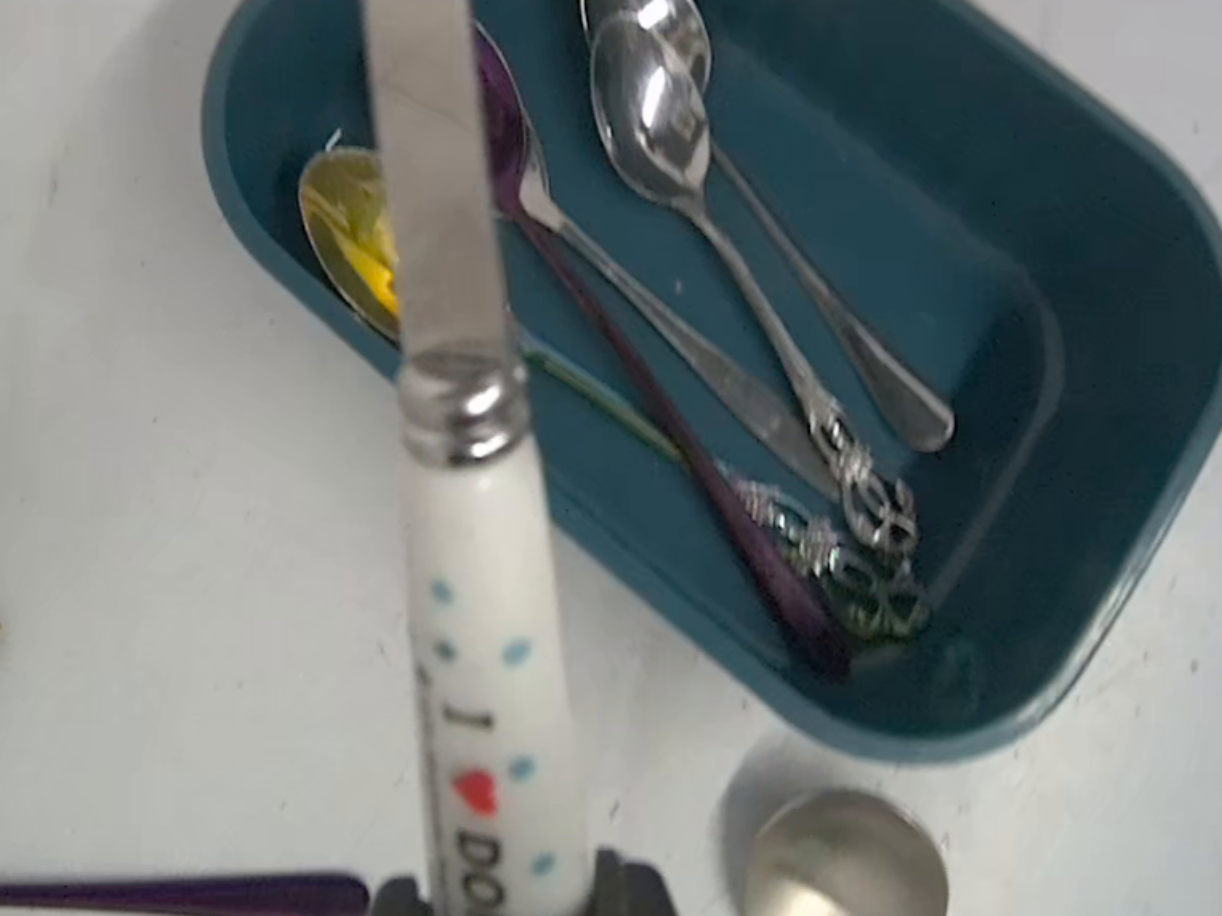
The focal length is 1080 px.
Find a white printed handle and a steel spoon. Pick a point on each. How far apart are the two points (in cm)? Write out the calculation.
White printed handle: at (497, 729), depth ≈ 7.4 cm
Steel spoon: at (849, 883), depth ≈ 26.3 cm
Difference across the image ≈ 13.5 cm
Depth difference = 26.3 - 7.4 = 18.9 cm
Straight-line distance = √(difference across the image² + depth difference²) = √(13.5² + 18.9²) = 23.2 cm
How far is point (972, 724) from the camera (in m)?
0.23
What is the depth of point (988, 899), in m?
0.28
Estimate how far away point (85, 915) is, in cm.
26.7
